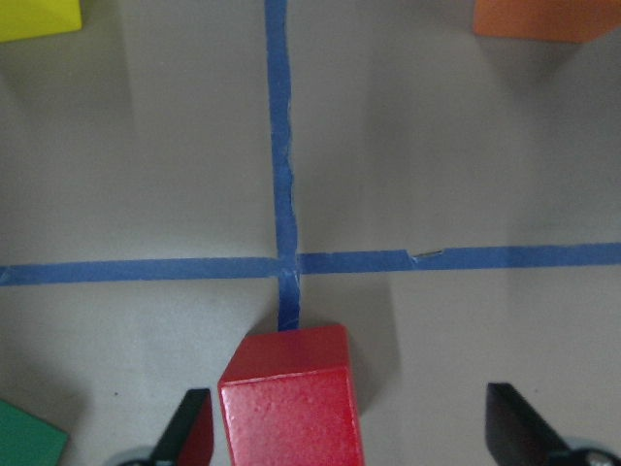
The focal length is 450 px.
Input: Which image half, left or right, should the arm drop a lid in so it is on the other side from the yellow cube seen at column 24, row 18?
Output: right
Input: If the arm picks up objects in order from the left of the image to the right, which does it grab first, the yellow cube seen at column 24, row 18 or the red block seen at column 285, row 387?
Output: the yellow cube
